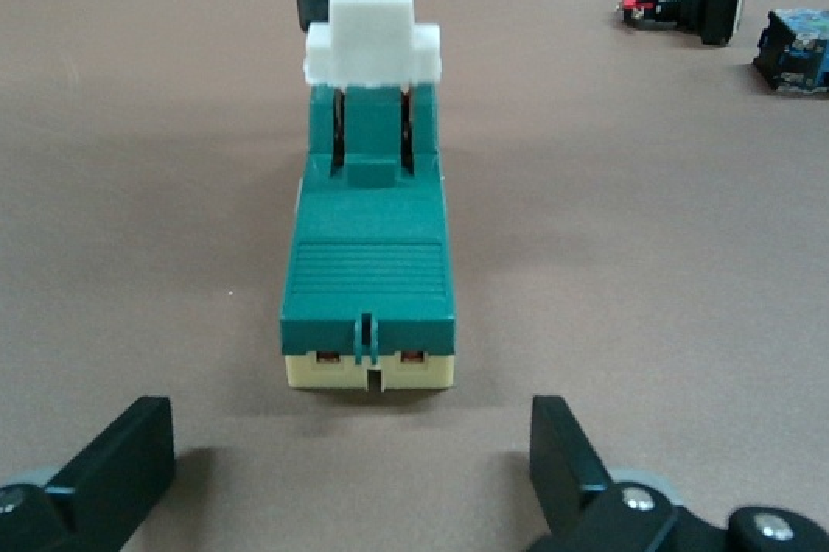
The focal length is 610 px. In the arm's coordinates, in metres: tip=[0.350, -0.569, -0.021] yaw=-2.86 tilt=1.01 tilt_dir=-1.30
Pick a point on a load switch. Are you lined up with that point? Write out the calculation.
Load switch: pixel (369, 274)
Where the gripper would land, going straight down: (351, 430)
Gap right in the picture ≈ 0.005 m
Gap up in the picture ≈ 0.020 m
Picture right, in the arm's axes = (cos(yaw), sin(yaw)) = (cos(-2.86), sin(-2.86)) = (-0.961, -0.278)
Picture up, in the arm's axes = (-sin(yaw), cos(yaw)) = (0.278, -0.961)
Move = gap right * picture right + gap up * picture up = 0.005 * (-0.961, -0.278) + 0.020 * (0.278, -0.961) = (0.001, -0.021) m
Target = tip + move = (0.350, -0.569) + (0.001, -0.021) = (0.351, -0.590) m
Length of the move = sqrt(0.001^2 + (-0.021)^2) = 0.021 m
Lined up (within 0.02 m)? 0.021 >= 0.02, so no
